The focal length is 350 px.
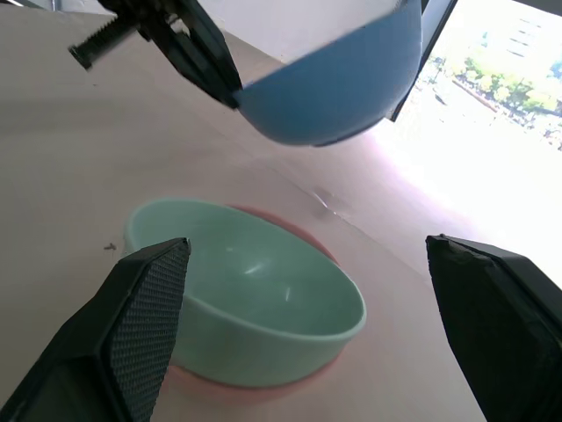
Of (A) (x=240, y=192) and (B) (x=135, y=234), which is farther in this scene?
(A) (x=240, y=192)

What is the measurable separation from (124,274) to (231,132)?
0.405 meters

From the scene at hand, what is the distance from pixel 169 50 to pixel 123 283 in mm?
203

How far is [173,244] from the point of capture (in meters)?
0.092

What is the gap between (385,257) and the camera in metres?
0.355

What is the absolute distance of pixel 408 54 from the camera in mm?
205

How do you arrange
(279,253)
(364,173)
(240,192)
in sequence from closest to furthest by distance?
(279,253) → (240,192) → (364,173)

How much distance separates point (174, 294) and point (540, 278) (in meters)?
0.081

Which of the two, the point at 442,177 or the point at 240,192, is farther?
the point at 442,177

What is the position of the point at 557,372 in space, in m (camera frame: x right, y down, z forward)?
(0.046, 0.026, 0.056)

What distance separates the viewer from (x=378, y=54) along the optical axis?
0.192 meters

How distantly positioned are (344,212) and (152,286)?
341mm

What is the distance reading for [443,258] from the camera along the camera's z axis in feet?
0.293

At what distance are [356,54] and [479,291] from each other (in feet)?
0.501

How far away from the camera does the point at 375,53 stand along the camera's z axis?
0.624 ft

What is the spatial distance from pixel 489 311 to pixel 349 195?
1.208 ft

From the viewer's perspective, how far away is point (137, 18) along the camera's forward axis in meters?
0.226

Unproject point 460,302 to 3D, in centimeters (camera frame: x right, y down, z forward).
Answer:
(4.4, 2.2, 8.1)

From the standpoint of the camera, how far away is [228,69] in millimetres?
223

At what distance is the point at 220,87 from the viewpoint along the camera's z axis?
0.226 m

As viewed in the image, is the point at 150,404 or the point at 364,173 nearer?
the point at 150,404

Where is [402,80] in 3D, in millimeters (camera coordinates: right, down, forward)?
(78, -81, 213)

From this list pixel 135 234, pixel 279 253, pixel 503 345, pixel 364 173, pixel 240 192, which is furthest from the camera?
pixel 364 173
